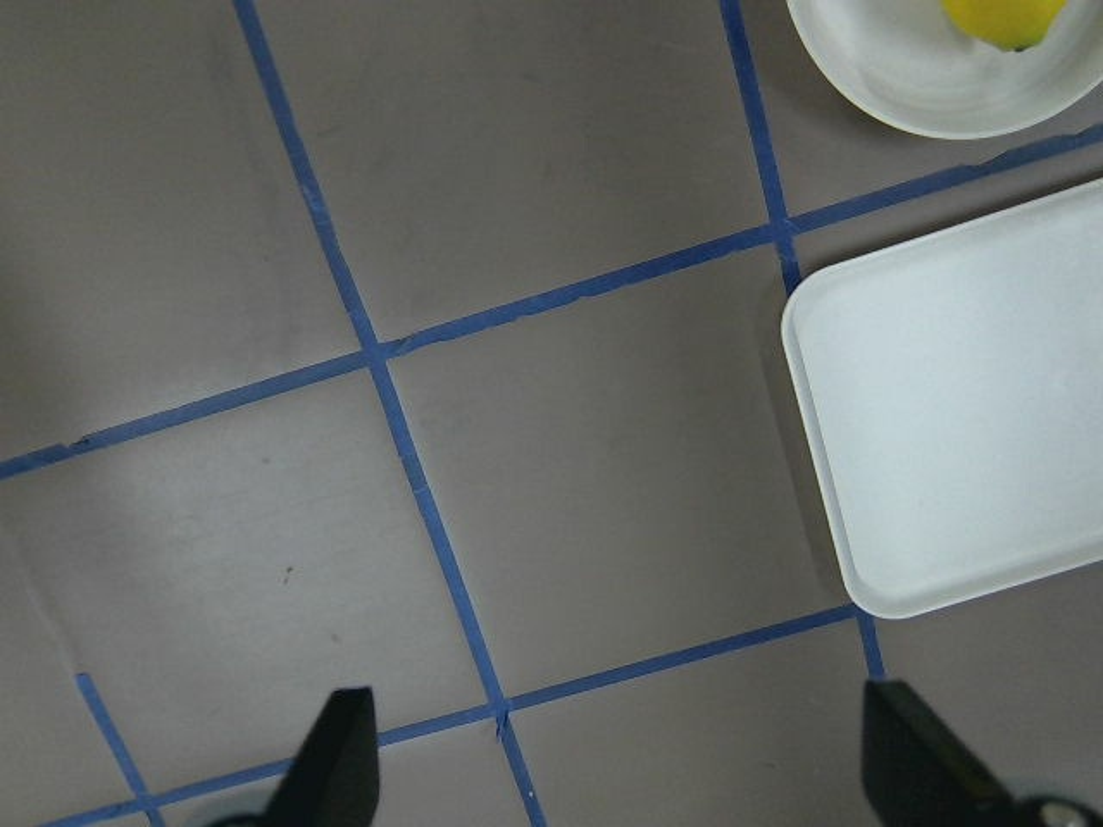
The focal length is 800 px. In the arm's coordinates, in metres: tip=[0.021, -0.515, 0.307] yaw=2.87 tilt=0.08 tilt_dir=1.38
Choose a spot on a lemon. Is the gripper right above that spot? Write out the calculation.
Lemon: at (1009, 24)
Spot straight below the gripper: (572, 412)
Error right in the picture ≈ 0.206 m
Error up in the picture ≈ 0.190 m
Picture right, in the arm's axes = (cos(yaw), sin(yaw)) = (cos(2.87), sin(2.87)) = (-0.963, 0.268)
Picture up, in the arm's axes = (-sin(yaw), cos(yaw)) = (-0.268, -0.963)
Move = error right × picture right + error up × picture up = 0.206 × (-0.963, 0.268) + 0.190 × (-0.268, -0.963) = (-0.249, -0.128) m
Goal = tip + move = (0.021, -0.515) + (-0.249, -0.128) = (-0.228, -0.643) m
Length of the move = √((-0.249)² + (-0.128)²) = 0.280 m
Lined up (within 0.02 m)? 0.280 ≥ 0.02, so no
